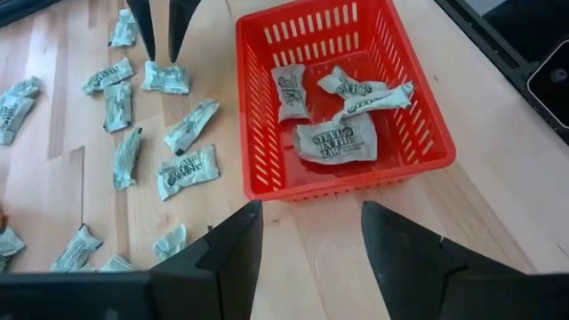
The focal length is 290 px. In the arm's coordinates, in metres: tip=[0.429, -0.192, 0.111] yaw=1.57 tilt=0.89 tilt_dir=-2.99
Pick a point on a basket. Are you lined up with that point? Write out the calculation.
Basket: at (318, 34)
Going straight down, the gripper lands at: (329, 262)
Error right in the image ≈ 0.006 m, ignoring height (the point only appears left of the landing spot because of the viewpoint)
Error up in the image ≈ 0.170 m
Image right, in the arm's axes = (cos(yaw), sin(yaw)) = (cos(1.57), sin(1.57)) = (0.001, 1.000)
Image up, in the arm's axes = (-sin(yaw), cos(yaw)) = (-1.000, 0.001)
Move = error right · image right + error up · image up = 0.006 · (0.001, 1.000) + 0.170 · (-1.000, 0.001) = (-0.170, 0.006) m
Goal = tip + move = (0.429, -0.192) + (-0.170, 0.006) = (0.259, -0.186) m
Distance to move = √((-0.170)² + 0.006²) = 0.170 m
Lined up (within 0.02 m)? 0.170 ≥ 0.02, so no
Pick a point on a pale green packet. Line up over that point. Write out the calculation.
Pale green packet: at (129, 147)
Going straight down, the gripper lands at: (329, 262)
Error right in the image ≈ -0.168 m
Error up in the image ≈ 0.101 m
Image right, in the arm's axes = (cos(yaw), sin(yaw)) = (cos(1.57), sin(1.57)) = (0.001, 1.000)
Image up, in the arm's axes = (-sin(yaw), cos(yaw)) = (-1.000, 0.001)
Move = error right · image right + error up · image up = -0.168 · (0.001, 1.000) + 0.101 · (-1.000, 0.001) = (-0.101, -0.168) m
Goal = tip + move = (0.429, -0.192) + (-0.101, -0.168) = (0.328, -0.360) m
Distance to move = √((-0.101)² + (-0.168)²) = 0.196 m
Already lined up (within 0.02 m)? 0.196 ≥ 0.02, so no
